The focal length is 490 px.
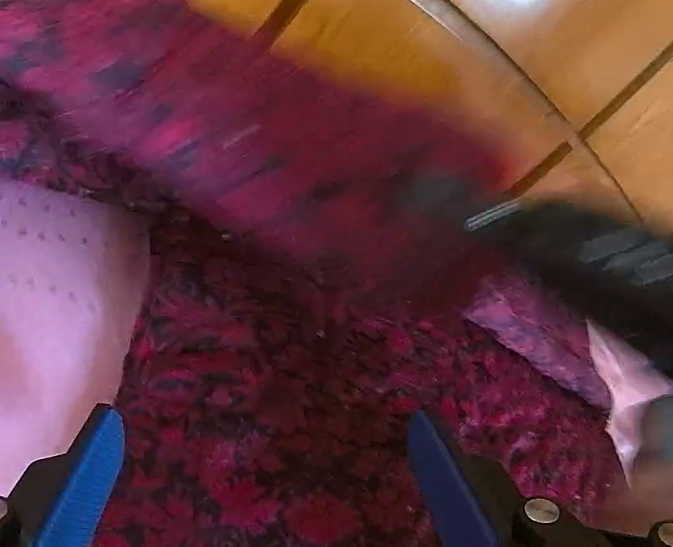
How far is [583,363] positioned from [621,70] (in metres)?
0.40

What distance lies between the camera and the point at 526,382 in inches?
12.29

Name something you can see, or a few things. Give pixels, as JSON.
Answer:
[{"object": "floral garment", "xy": [283, 513]}]

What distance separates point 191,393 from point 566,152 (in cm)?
59.8

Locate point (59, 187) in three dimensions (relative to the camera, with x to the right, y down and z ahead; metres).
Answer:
(-0.104, -0.034, 0.164)

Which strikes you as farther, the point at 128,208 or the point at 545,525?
the point at 128,208

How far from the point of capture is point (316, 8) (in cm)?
39.3

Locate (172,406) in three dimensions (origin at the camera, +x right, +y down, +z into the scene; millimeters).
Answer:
(-53, 43, 150)

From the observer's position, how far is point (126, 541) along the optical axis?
0.375ft

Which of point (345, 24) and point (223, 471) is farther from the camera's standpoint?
point (345, 24)

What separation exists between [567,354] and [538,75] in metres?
0.33

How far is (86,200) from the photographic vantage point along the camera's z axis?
179 millimetres

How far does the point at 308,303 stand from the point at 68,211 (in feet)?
0.36

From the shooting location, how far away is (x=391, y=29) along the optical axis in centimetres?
42.0

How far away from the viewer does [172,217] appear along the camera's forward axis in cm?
19.6

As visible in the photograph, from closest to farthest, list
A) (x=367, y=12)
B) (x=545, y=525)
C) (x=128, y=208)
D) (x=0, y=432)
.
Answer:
(x=545, y=525) → (x=0, y=432) → (x=128, y=208) → (x=367, y=12)

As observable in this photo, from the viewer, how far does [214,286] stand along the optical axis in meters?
0.20

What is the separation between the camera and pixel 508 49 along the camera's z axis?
469 mm
